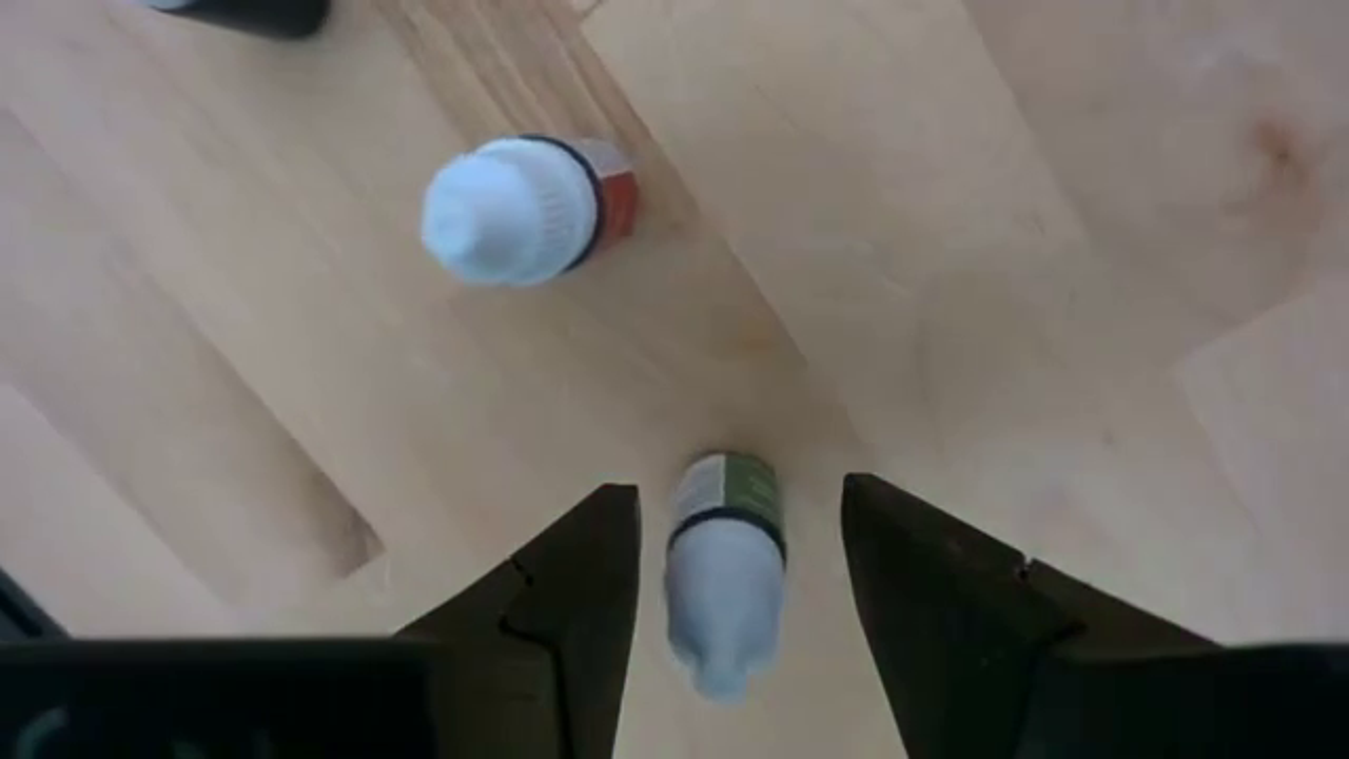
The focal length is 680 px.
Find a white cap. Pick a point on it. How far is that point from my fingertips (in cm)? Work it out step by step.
Where the fingertips would meet: at (744, 498), depth ≈ 10.9 cm
White cap: at (509, 211), depth ≈ 7.7 cm
Forward = object depth - fingertip depth = 7.7 - 10.9 = -3.2 cm
Right of the fingertips ≈ -3.0 cm
Down from the fingertips ≈ -3.8 cm
Distance = sqrt(forward^2 + right^2 + down^2) = sqrt((-3.2)^2 + (-3.0)^2 + (-3.8)^2) = 5.8 cm
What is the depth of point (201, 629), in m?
0.16
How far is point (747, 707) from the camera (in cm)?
14.0
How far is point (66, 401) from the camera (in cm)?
14.4
